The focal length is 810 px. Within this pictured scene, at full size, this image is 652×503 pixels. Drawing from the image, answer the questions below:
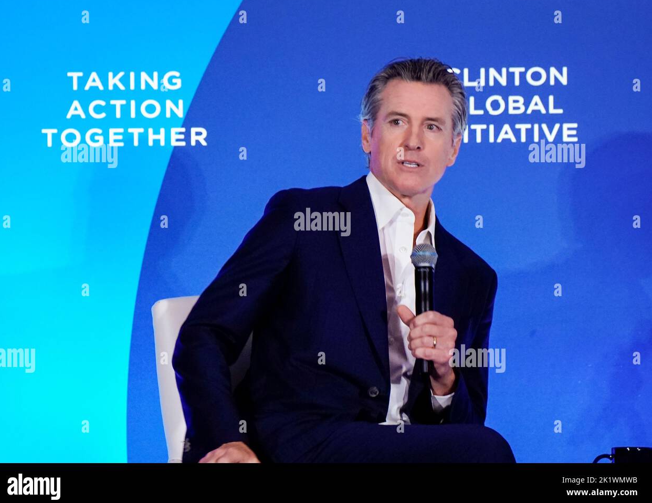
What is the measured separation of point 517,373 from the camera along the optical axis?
341 cm

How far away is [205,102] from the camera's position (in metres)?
3.53

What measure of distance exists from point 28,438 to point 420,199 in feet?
6.49

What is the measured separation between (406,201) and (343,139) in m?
0.46

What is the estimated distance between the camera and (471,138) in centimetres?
347

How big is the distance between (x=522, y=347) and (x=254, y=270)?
1.23m

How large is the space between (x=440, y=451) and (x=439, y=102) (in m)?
1.38

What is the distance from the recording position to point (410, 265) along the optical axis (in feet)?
10.5

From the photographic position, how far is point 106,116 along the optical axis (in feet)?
11.7

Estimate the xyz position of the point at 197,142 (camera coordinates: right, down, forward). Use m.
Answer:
(-0.56, -0.48, 3.52)

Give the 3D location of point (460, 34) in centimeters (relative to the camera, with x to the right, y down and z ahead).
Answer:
(58, -94, 348)

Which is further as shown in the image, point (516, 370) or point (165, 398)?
point (516, 370)

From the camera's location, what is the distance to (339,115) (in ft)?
11.5

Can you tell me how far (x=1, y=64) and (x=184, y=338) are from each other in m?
1.70

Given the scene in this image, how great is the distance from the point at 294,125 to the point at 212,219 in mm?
545

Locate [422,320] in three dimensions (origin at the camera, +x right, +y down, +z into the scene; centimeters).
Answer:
(34, 24, 285)

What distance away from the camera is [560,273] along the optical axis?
11.2 feet

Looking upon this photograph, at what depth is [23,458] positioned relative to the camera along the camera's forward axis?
3.49 metres

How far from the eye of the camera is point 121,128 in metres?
3.55

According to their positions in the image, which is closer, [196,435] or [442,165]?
[196,435]
